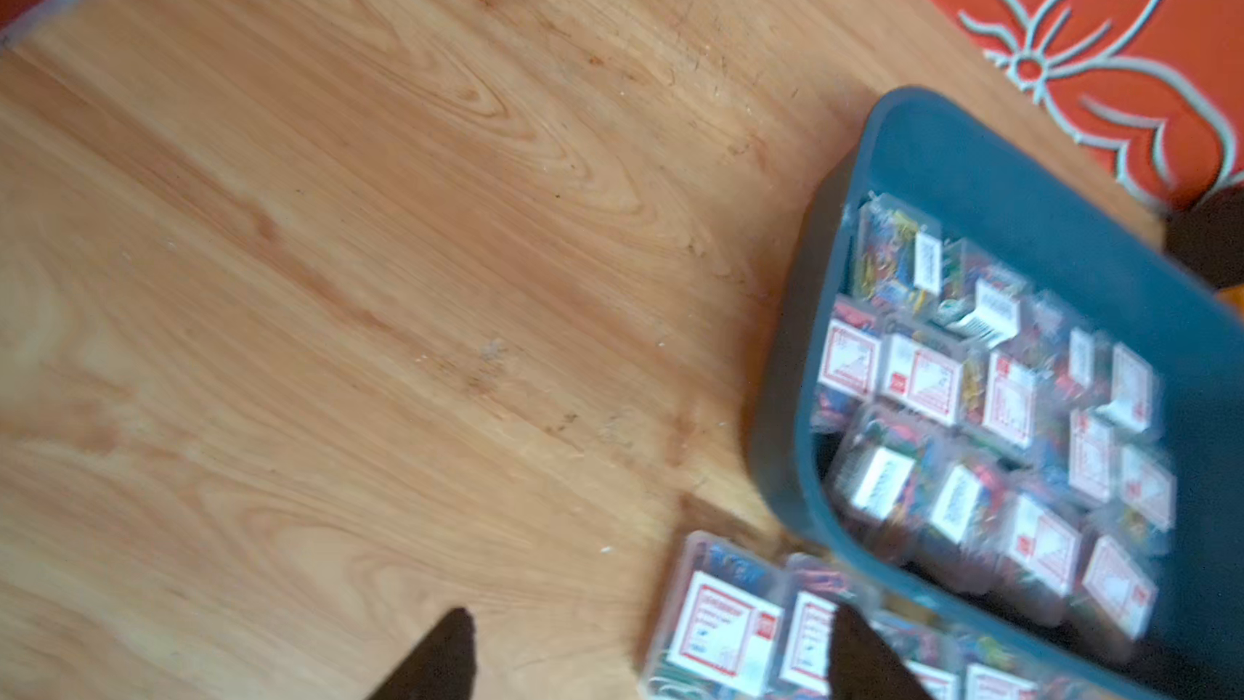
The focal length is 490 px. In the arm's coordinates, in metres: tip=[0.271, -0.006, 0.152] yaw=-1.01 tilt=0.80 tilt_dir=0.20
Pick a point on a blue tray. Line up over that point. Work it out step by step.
Blue tray: at (1220, 670)
Where the gripper would land: (545, 556)
Offset right in the picture: about 0.419 m
Offset up in the picture: about -0.074 m
Picture right, in the arm's axes = (cos(yaw), sin(yaw)) = (cos(-1.01), sin(-1.01)) = (0.532, -0.847)
Picture up, in the arm's axes = (-sin(yaw), cos(yaw)) = (0.847, 0.532)
Move = offset right * picture right + offset up * picture up = 0.419 * (0.532, -0.847) + (-0.074) * (0.847, 0.532) = (0.160, -0.394) m
New position = tip + move = (0.271, -0.006) + (0.160, -0.394) = (0.431, -0.400) m
Length of the move = sqrt(0.160^2 + (-0.394)^2) = 0.425 m
Lined up to begin with (within 0.02 m)? 0.425 >= 0.02, so no
